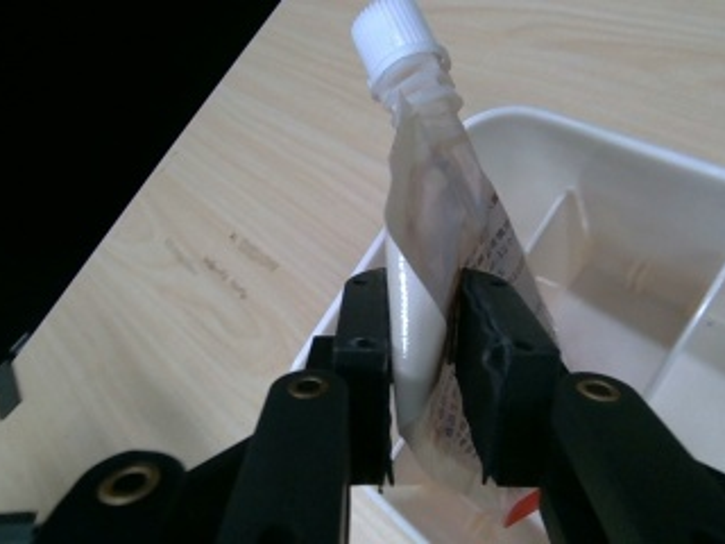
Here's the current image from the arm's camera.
At what distance from the camera does the surface at (336, 44) appear? Report lengths in mm. No need to be exact.
Maybe 356 mm.
How do the surface at (572, 277) and the surface at (372, 391) compare, which is closer to the camera?
Going with the surface at (372, 391).
Could you check which is nearer to the camera, the surface at (705, 248) or the surface at (245, 316)?
Looks like the surface at (705, 248).
Does the surface at (139, 261) appear closer to the camera than the surface at (569, 291) in this picture?
no
How much is the distance from the surface at (139, 261) to the surface at (705, 248)? Report lengths in mm. No need to be exact.
Roughly 349 mm.
